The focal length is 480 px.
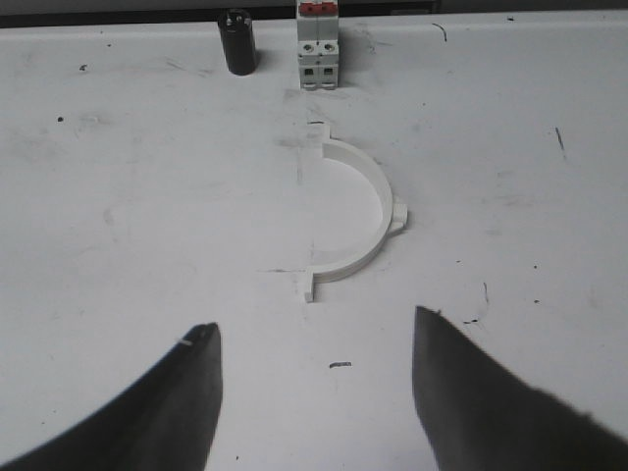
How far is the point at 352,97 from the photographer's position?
1.473 ft

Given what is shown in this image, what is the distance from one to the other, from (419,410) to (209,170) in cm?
33.5

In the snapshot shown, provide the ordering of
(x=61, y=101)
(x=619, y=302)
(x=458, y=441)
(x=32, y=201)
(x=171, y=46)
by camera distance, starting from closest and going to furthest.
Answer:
(x=458, y=441)
(x=619, y=302)
(x=32, y=201)
(x=61, y=101)
(x=171, y=46)

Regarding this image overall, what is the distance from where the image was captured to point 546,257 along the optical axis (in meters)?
0.367

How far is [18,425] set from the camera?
321 millimetres

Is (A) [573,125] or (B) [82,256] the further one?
(A) [573,125]

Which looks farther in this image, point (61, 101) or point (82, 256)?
point (61, 101)

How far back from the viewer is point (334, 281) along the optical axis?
36.3 cm

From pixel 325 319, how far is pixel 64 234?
0.219 metres

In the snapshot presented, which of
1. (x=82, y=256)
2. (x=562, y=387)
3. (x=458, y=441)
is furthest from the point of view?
(x=82, y=256)

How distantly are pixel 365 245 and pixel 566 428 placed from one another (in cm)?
29.6

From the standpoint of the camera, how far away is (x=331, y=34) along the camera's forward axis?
41.8cm

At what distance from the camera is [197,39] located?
490mm

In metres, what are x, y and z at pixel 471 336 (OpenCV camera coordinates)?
(0.112, 0.078, 0.340)

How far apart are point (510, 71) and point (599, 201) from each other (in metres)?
0.150

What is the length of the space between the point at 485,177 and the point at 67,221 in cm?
34.4

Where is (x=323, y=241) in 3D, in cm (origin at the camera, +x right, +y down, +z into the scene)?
(1.0, 1.4, 38.0)

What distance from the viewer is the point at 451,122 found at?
1.417 ft

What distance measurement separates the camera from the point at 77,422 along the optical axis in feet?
1.055

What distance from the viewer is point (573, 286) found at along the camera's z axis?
1.167 feet

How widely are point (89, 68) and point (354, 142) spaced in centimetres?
27.1

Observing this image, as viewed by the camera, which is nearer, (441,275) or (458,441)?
(458,441)

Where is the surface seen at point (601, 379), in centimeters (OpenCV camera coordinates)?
(19.3, 10.3, 32.4)
